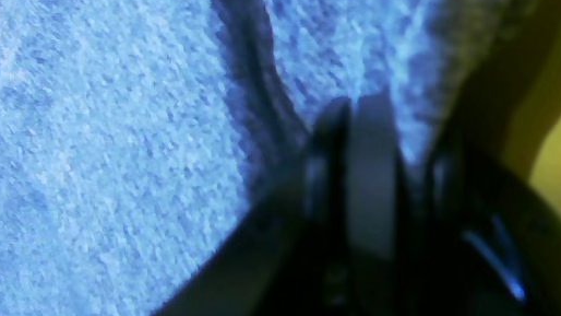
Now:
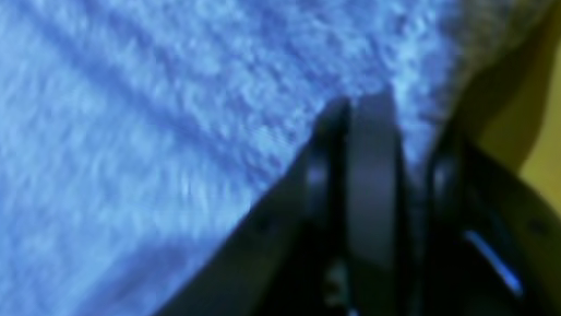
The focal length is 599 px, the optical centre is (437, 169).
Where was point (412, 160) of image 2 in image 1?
moved
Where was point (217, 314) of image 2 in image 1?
on the gripper
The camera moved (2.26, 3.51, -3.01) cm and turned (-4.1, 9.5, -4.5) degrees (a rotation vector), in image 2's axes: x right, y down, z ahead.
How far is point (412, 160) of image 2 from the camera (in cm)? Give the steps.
Match in image 1: it moved, so can't triangulate
Estimated depth ≈ 9.6 cm
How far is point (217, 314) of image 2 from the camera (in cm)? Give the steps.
Match in image 1: it moves with the camera, so can't triangulate
Estimated depth ≈ 6.9 cm
